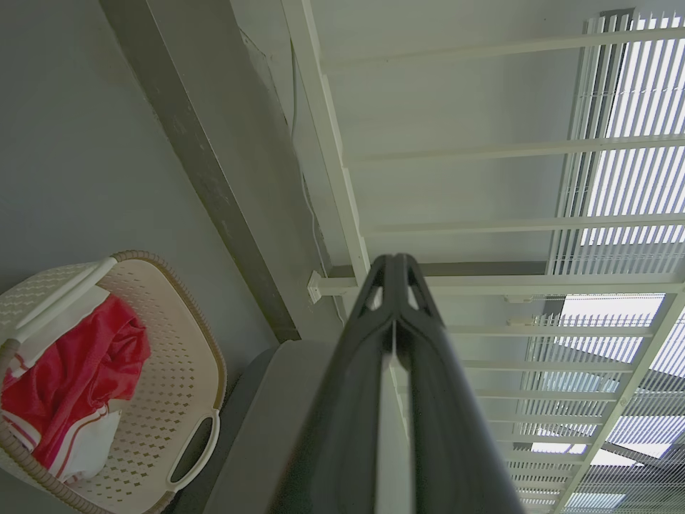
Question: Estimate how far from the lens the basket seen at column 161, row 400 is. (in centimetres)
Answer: 55.8 cm.

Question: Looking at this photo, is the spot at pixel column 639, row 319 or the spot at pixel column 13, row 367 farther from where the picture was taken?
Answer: The spot at pixel column 639, row 319.

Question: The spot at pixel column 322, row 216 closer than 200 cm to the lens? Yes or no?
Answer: Yes.

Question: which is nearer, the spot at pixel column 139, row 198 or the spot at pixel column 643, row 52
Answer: The spot at pixel column 139, row 198.

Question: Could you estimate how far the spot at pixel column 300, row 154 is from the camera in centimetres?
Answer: 103.8 cm.

